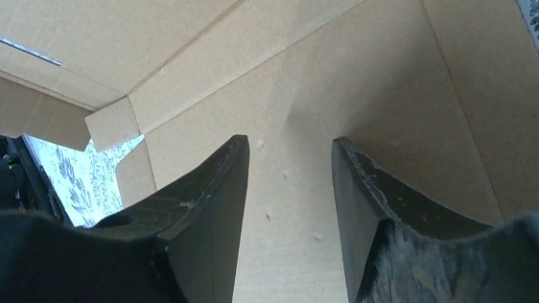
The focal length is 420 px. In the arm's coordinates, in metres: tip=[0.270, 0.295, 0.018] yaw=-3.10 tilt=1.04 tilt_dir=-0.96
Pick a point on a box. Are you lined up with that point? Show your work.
Box: at (185, 4)
Going straight down, the gripper lands at: (314, 141)
Gap right in the image ≈ -0.052 m
Gap up in the image ≈ 0.055 m
Image right, in the arm's axes = (cos(yaw), sin(yaw)) = (cos(-3.10), sin(-3.10)) = (-0.999, -0.042)
Image up, in the arm's axes = (-sin(yaw), cos(yaw)) = (0.042, -0.999)
Move = gap right × image right + gap up × image up = -0.052 × (-0.999, -0.042) + 0.055 × (0.042, -0.999) = (0.054, -0.053) m
Target = tip + move = (0.270, 0.295) + (0.054, -0.053) = (0.324, 0.242) m
Length of the move = √(0.054² + (-0.053)²) = 0.076 m
Lined up (within 0.02 m)? 0.076 ≥ 0.02, so no
